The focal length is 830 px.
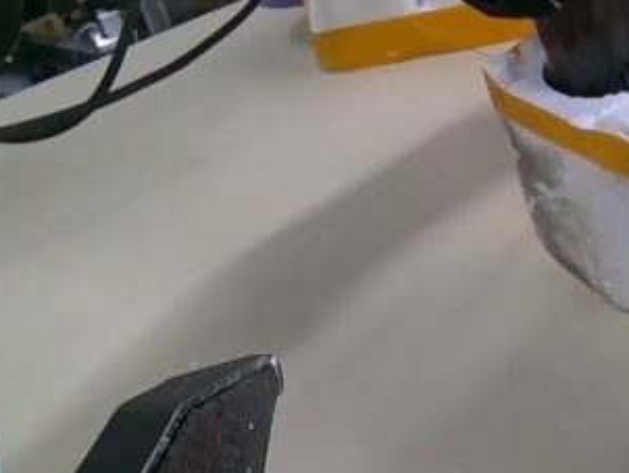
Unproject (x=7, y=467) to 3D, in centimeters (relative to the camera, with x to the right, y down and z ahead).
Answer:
(-14.2, 10.8, 40.0)

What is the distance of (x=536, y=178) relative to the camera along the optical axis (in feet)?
1.182

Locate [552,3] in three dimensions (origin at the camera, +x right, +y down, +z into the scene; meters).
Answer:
(0.089, -0.087, 0.305)

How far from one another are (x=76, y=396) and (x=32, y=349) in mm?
58

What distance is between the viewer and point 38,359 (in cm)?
46.0

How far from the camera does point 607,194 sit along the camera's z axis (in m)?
0.313

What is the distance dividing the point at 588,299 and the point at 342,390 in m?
0.120

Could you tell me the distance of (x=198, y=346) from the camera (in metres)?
0.423

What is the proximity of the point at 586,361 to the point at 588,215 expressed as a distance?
0.202ft

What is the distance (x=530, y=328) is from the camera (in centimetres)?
36.1

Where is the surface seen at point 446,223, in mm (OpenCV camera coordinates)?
(72, -7, 441)

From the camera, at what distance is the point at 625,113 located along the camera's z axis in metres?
0.287

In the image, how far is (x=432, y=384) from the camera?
0.351 metres

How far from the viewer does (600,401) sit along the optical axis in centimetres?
31.5

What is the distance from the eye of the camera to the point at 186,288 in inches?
18.40
